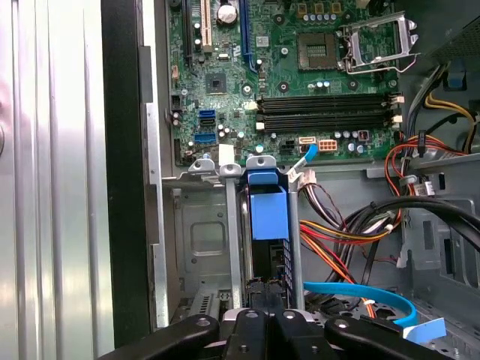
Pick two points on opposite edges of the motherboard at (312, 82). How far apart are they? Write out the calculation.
Actual size ~ 24.4 cm
Edges: (170, 82), (397, 82)
Size in the image = 397 - 170 = 227 px
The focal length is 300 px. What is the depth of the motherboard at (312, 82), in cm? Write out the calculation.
Distance from the camera = focal length * actual size / size in the image = 300 * 24.4 / 227 = 32.2 cm
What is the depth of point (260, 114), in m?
0.29
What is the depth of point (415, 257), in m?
0.27
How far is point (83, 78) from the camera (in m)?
0.33
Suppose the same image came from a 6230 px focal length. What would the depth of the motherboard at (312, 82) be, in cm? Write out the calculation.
Distance from the camera = focal length * actual size / size in the image = 6230 * 24.4 / 227 = 669.7 cm
